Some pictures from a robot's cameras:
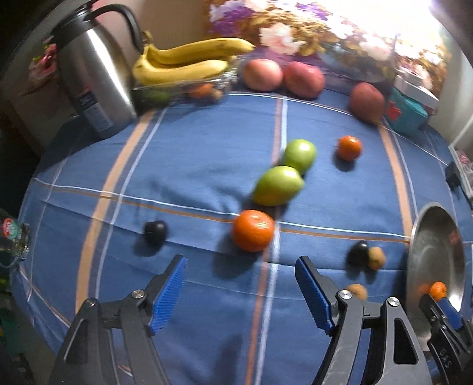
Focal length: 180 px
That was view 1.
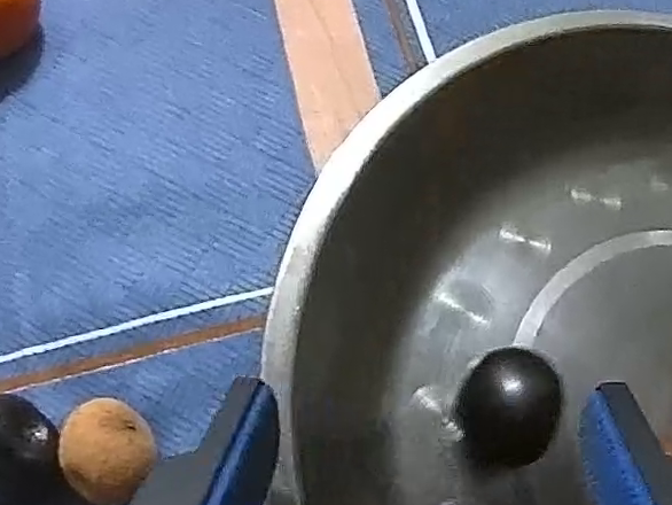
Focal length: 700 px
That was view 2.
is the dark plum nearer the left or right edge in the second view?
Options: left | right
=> right
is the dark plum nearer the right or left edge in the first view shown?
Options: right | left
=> left
